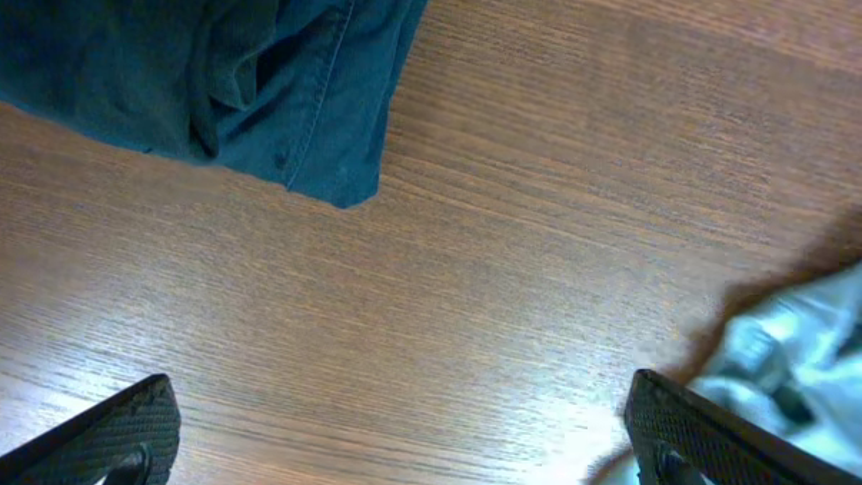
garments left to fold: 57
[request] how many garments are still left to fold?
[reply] 57 garments
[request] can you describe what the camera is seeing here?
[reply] a brown wood-grain surface fills most of the view, with a folded dark blue cloth at the top left. a blurry pale bluish piece of crumpled fabric sits at the lower right. the black tips of a gripper poke in at the bottom corners.
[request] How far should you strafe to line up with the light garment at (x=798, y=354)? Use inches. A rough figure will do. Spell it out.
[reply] right eight inches
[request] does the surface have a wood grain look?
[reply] yes, it has visible wood grain lines running across it.
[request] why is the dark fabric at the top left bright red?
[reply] it's not red, it's dark blue
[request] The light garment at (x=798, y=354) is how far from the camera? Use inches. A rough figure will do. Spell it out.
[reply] ten inches
